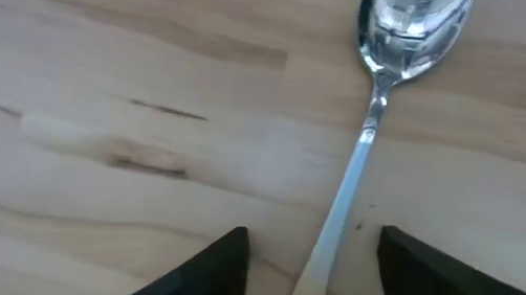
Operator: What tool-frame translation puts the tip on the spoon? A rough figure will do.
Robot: 3 cm right / 7 cm up / 1 cm forward
